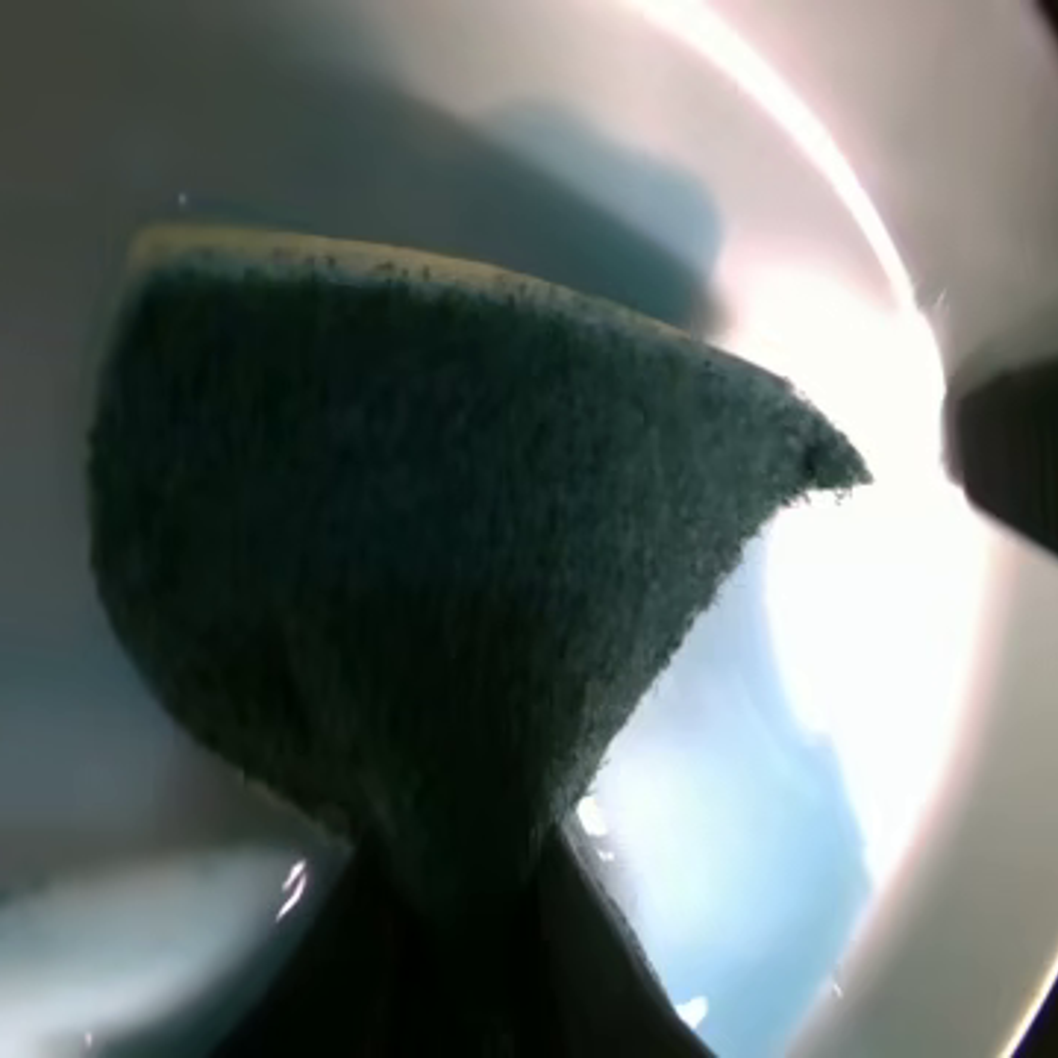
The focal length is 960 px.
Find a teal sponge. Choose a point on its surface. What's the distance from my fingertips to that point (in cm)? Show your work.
Where the fingertips would meet: pixel (453, 869), depth ≈ 9.5 cm
Teal sponge: pixel (398, 556), depth ≈ 7.8 cm
Ahead = object depth - fingertip depth = 7.8 - 9.5 = -1.7 cm
Right of the fingertips ≈ -0.4 cm
Down from the fingertips ≈ -3.2 cm
Total distance = √(ahead² + right² + down²) = √((-1.7)² + (-0.4)² + (-3.2)²) = 3.6 cm
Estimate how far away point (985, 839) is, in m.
0.121
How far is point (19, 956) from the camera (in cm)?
9.5
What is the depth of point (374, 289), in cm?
7.8
